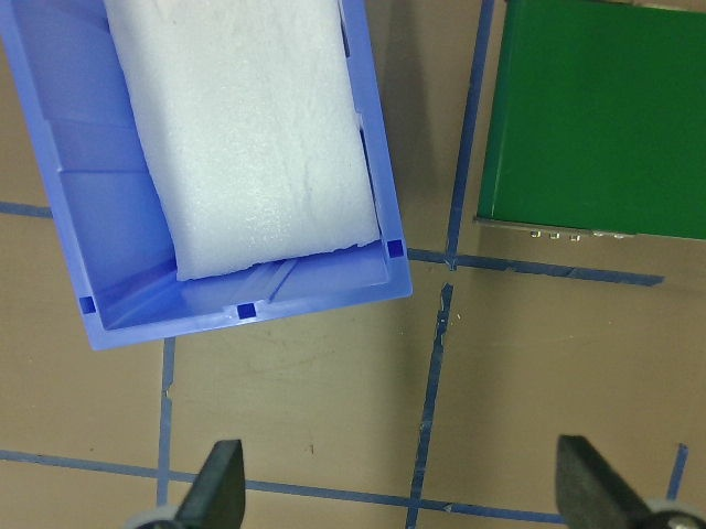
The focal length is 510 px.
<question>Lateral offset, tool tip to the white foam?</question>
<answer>Left by 10.3 cm.</answer>
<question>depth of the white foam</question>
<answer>38.9 cm.</answer>
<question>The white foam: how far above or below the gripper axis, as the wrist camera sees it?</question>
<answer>Up by 16.8 cm.</answer>
